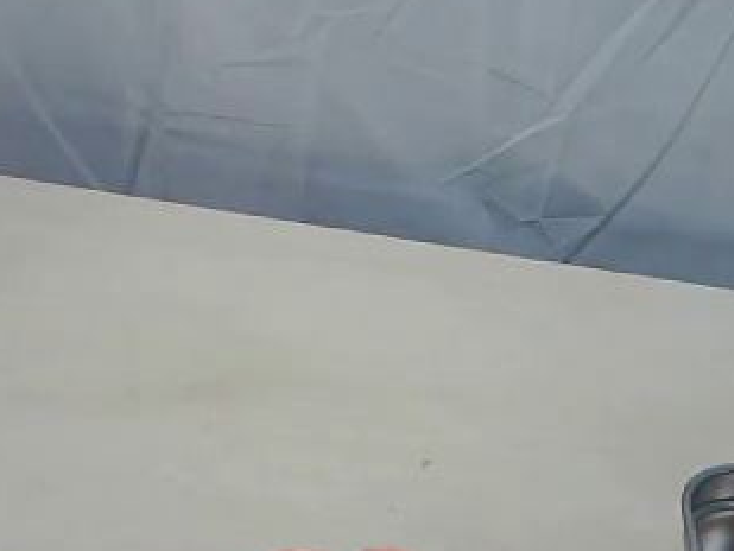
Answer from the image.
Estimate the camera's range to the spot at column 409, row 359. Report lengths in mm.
570
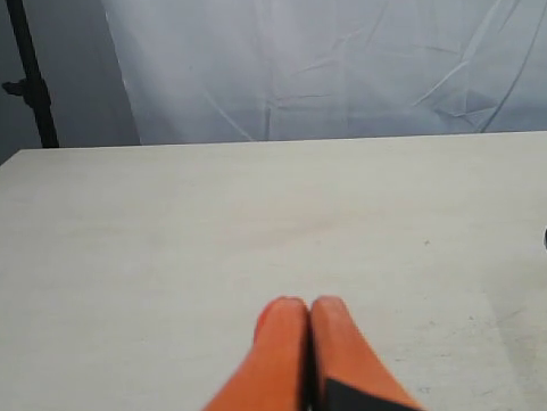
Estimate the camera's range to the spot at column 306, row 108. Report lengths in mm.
749
